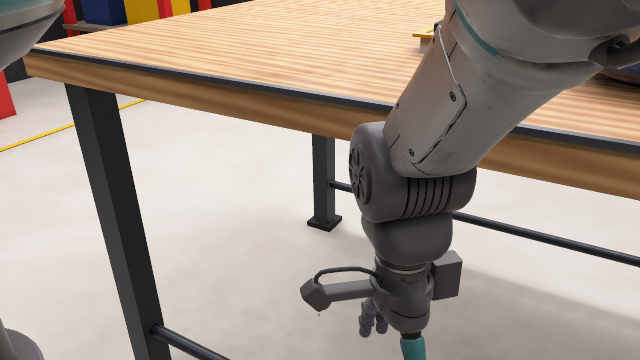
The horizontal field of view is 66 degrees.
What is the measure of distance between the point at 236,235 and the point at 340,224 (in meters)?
0.400

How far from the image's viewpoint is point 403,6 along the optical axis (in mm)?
1236

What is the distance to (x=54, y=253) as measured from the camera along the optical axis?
5.854ft

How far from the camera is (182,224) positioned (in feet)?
6.381

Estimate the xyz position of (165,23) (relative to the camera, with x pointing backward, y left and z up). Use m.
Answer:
(-1.072, 0.334, 0.339)

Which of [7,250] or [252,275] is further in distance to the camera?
[7,250]

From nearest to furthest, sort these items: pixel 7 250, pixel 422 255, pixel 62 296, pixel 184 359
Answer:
pixel 422 255, pixel 184 359, pixel 62 296, pixel 7 250

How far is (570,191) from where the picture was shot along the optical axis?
2128 millimetres

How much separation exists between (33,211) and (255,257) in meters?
1.023

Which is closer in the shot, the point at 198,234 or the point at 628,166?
the point at 628,166

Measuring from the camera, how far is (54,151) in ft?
8.587

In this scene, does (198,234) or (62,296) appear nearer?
(62,296)

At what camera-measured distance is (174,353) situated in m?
1.352

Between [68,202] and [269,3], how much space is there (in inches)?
53.33

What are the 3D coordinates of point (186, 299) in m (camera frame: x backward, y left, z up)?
(-1.549, 0.418, -0.374)

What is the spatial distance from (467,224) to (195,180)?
3.986 ft

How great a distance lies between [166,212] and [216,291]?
22.97 inches

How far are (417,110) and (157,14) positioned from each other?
133.45 inches

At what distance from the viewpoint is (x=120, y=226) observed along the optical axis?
3.377 ft

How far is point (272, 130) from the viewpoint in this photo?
283.4 centimetres

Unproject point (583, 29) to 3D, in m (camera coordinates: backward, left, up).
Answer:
(-0.107, -0.057, 0.032)

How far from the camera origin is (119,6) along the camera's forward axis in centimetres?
353.4

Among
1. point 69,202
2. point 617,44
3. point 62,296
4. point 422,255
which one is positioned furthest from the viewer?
point 69,202
